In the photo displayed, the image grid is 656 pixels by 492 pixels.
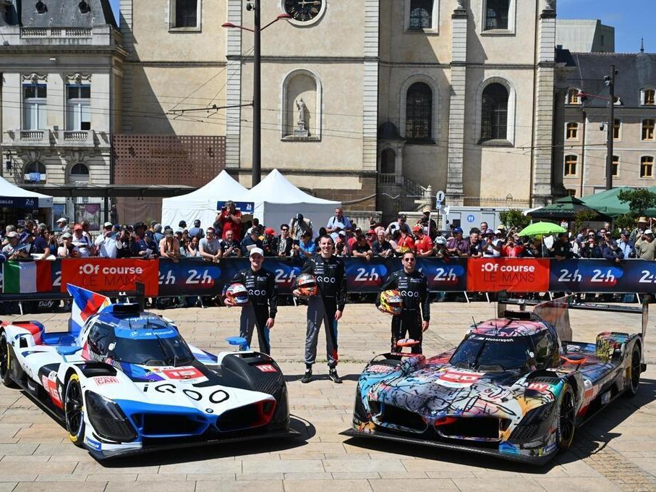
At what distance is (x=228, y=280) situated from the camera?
20476mm

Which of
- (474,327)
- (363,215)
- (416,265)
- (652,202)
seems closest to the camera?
(474,327)

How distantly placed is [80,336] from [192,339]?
5.36m

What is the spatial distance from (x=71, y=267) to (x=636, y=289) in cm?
1444

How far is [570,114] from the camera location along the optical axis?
6863 centimetres

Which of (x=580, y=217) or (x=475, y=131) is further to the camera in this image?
(x=475, y=131)

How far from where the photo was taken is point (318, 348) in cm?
1531

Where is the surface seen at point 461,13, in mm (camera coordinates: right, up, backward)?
(7304, 12762, -46947)

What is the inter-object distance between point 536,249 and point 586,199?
10.9 metres

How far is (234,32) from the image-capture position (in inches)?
1789

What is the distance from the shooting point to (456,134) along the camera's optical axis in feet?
158

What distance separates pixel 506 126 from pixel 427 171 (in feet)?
16.9

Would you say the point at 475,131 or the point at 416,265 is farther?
the point at 475,131

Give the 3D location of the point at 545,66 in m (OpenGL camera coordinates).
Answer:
(12.08, 9.97, -47.43)

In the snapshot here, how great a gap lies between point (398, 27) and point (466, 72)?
4581 millimetres

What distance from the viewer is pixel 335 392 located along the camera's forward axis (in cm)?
1162

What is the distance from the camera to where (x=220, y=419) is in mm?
8425

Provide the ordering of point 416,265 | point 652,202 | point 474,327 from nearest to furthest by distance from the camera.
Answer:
point 474,327, point 416,265, point 652,202

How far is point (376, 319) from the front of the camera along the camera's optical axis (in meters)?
19.1

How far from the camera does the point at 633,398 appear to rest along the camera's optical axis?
11.7 m

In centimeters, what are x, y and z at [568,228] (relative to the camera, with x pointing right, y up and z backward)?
(972, 72, -3463)

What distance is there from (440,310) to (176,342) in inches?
463

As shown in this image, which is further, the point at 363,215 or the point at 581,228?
the point at 363,215
